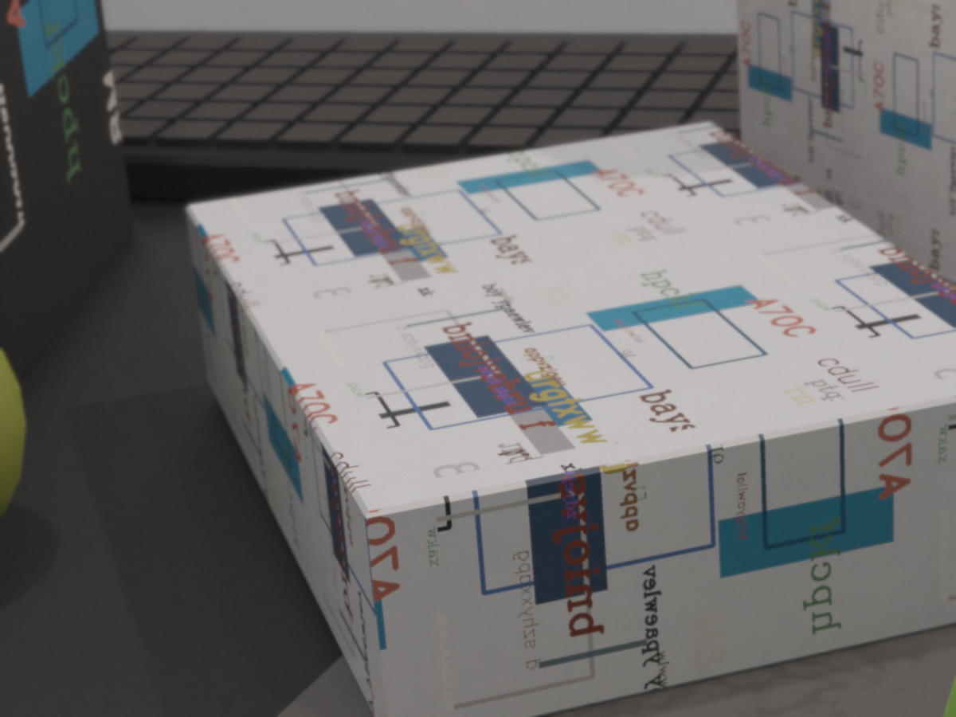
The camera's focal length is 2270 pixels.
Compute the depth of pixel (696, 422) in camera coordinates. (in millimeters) about 375 mm
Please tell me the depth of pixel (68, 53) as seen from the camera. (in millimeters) about 576 mm
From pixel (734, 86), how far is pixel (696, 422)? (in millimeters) about 302 mm
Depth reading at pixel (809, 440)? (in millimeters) about 371 mm
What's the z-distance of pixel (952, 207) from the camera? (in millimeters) about 513 mm
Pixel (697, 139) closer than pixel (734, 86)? yes
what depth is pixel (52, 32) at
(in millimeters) about 563 mm
